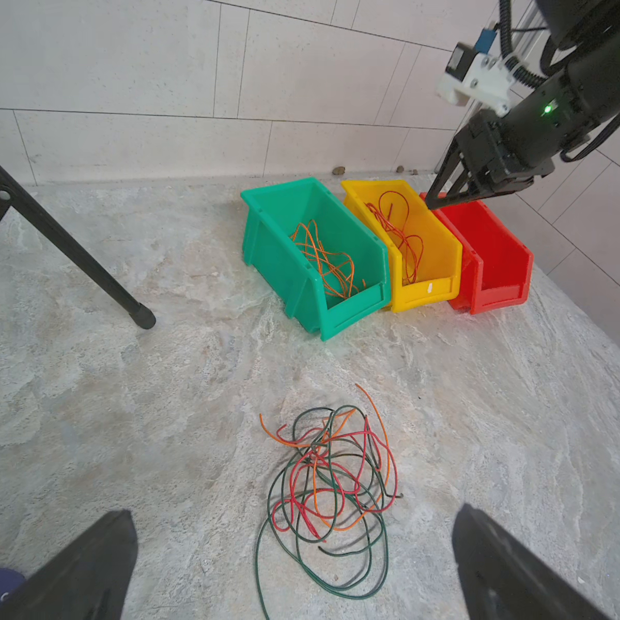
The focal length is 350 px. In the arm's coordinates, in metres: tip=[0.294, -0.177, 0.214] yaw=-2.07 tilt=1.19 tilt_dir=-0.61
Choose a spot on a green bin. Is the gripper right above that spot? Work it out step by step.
Green bin: pixel (284, 205)
Spot straight below the gripper: (221, 594)
Gap right in the image: about 0.022 m
Gap up in the image: about 0.372 m
Image right, in the arm's axes = (cos(yaw), sin(yaw)) = (cos(-2.07), sin(-2.07)) = (-0.479, -0.878)
Image up, in the arm's axes = (-sin(yaw), cos(yaw)) = (0.878, -0.479)
Move = gap right * image right + gap up * image up = 0.022 * (-0.479, -0.878) + 0.372 * (0.878, -0.479) = (0.316, -0.198) m
Goal = tip + move = (0.294, -0.177) + (0.316, -0.198) = (0.610, -0.375) m
Length of the move = sqrt(0.316^2 + (-0.198)^2) = 0.373 m
Lined up (within 0.02 m)? 0.373 >= 0.02, so no
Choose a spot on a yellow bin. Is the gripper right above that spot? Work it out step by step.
Yellow bin: pixel (439, 269)
Spot straight below the gripper: (221, 594)
Gap right in the image: about 0.248 m
Gap up in the image: about 0.340 m
Image right, in the arm's axes = (cos(yaw), sin(yaw)) = (cos(-2.07), sin(-2.07)) = (-0.479, -0.878)
Image up, in the arm's axes = (-sin(yaw), cos(yaw)) = (0.878, -0.479)
Move = gap right * image right + gap up * image up = 0.248 * (-0.479, -0.878) + 0.340 * (0.878, -0.479) = (0.180, -0.381) m
Goal = tip + move = (0.294, -0.177) + (0.180, -0.381) = (0.474, -0.558) m
Length of the move = sqrt(0.180^2 + (-0.381)^2) = 0.421 m
Lined up (within 0.02 m)? 0.421 >= 0.02, so no
